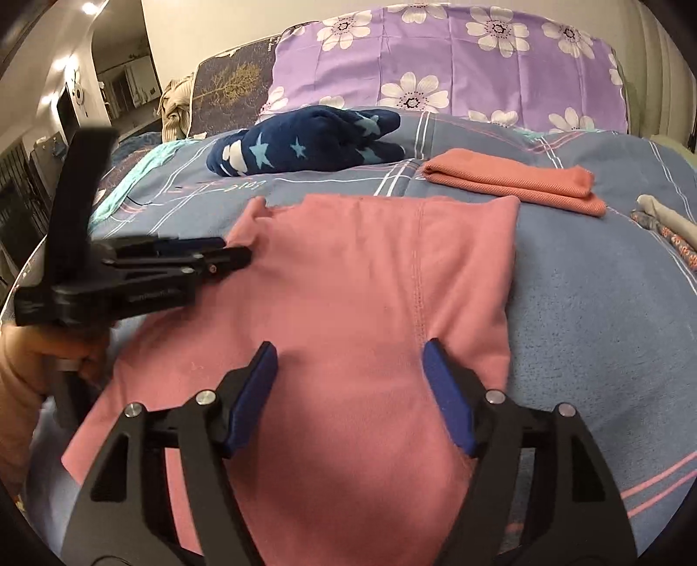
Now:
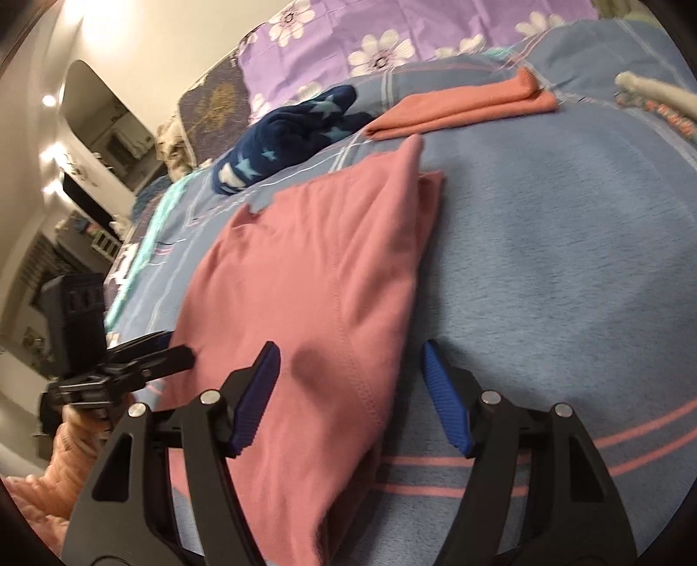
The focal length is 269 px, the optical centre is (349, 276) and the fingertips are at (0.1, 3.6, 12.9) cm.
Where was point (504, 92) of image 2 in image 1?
[565, 185]
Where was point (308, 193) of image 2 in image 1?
[360, 210]
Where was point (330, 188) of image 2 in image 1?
[393, 215]
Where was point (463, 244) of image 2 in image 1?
[536, 322]
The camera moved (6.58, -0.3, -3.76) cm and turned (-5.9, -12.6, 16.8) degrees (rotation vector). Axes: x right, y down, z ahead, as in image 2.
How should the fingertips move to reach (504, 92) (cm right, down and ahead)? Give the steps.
Match in image 1: (565, 185)
Lens distortion: too large to triangulate
Depth by eye ~ 16.1 cm
Right of the camera ~ 13.4 cm
Down from the camera ~ -15.9 cm
Offset = (right, down, depth) - fingertips = (13.4, -15.9, 16.1) - (0.1, 3.6, 12.9) = (13.3, -19.5, 3.2) cm
Is that point where the fingertips would close? no
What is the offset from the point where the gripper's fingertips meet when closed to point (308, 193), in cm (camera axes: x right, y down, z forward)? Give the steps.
Match in image 1: (360, 210)
Lens distortion: small
Corrected for the turn = (360, 210) rotated by (5.9, 12.6, -16.8) degrees = (396, 169)
Parallax in x = 396 - 308 = 88 px
Pixels from centre = 396 - 349 = 47 px
Depth = (focal length * move right - pixels from centre * move ahead) / parallax = (269 * 6.58 - 47 * (-3.76)) / 88 = (1770.02 - (-176.72)) / 88 = 1946.74 / 88 = 22.1 cm
Right of the camera ~ -3.5 cm
Down from the camera ~ -7.1 cm
Offset = (right, down, depth) - fingertips = (-3.5, -7.1, 22.1) - (0.1, 3.6, 12.9) = (-3.6, -10.7, 9.2) cm
Is that point where the fingertips would close? no
